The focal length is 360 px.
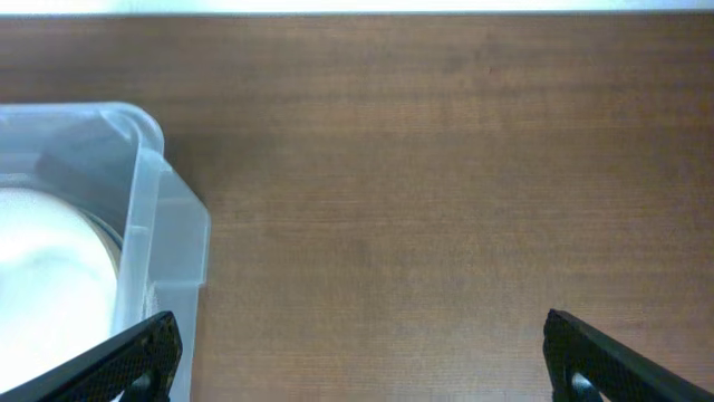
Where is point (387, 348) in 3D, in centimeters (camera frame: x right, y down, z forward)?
(2.8, 12.1, 29.3)

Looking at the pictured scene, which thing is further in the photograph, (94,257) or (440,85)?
(440,85)

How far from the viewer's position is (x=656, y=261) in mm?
317

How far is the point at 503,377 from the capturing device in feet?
0.94

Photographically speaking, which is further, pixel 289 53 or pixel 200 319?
pixel 289 53

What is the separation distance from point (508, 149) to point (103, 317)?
1.212 ft

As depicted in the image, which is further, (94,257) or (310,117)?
(310,117)

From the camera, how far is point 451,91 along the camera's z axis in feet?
1.21

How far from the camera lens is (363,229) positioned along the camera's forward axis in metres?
0.32

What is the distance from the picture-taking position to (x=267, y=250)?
0.32 m

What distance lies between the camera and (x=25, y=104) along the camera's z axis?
0.36 m

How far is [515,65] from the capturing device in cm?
37.9

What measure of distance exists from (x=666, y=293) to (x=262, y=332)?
1.134 ft

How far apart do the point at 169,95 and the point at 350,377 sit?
1.043 ft

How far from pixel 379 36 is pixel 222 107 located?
0.18 metres

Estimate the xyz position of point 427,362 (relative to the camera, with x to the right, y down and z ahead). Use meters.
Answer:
(0.060, 0.131, 0.291)

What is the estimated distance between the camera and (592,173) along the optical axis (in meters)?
0.34

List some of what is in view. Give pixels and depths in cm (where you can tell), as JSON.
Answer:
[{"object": "container", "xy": [169, 236]}, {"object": "brown wooden table", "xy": [446, 168], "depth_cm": 34.2}, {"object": "pale bowl", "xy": [45, 257], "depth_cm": 27.2}]
